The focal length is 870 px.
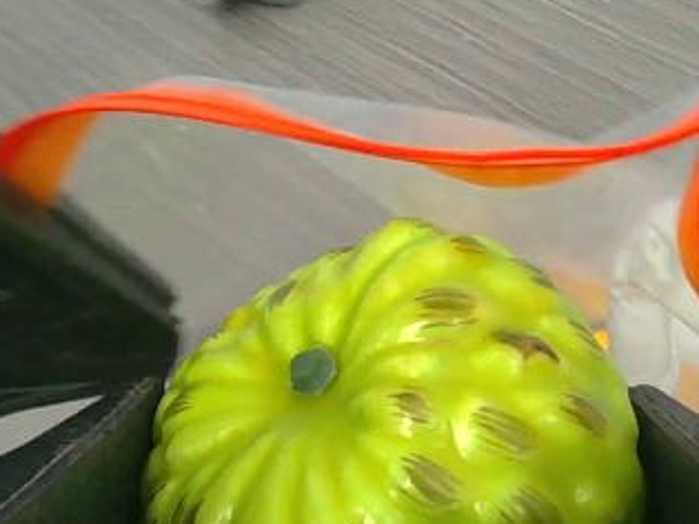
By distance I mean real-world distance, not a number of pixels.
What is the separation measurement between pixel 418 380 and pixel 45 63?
483 mm

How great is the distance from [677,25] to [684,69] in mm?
28

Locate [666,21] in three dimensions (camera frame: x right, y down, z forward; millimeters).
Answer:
(164, -124, 444)

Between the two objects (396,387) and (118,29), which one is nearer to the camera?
(396,387)

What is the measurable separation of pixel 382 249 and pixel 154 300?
48mm

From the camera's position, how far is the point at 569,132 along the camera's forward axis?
0.428 metres

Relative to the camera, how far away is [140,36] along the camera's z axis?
0.527 m

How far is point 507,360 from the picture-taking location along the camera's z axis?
0.113 metres

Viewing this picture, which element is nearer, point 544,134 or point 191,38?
point 544,134

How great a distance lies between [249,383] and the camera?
127 millimetres

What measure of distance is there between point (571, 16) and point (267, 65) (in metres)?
0.168

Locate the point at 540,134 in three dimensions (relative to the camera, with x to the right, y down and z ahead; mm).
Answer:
(95, -63, 432)

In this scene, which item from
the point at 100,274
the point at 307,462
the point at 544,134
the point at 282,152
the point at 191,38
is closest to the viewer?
the point at 307,462

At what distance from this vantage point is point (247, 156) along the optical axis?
1.538 ft

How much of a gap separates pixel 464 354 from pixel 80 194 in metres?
0.407

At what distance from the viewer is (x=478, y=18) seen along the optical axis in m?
0.474

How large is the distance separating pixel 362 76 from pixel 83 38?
182mm

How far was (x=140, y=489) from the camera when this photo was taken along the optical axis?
0.133 m

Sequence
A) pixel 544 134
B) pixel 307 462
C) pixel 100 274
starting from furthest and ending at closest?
1. pixel 544 134
2. pixel 100 274
3. pixel 307 462

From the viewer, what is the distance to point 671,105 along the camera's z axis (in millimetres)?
408

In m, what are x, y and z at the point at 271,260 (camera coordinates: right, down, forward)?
(-0.038, 0.000, 0.436)

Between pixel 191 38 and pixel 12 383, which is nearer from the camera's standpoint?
pixel 12 383

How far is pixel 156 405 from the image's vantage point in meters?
0.148
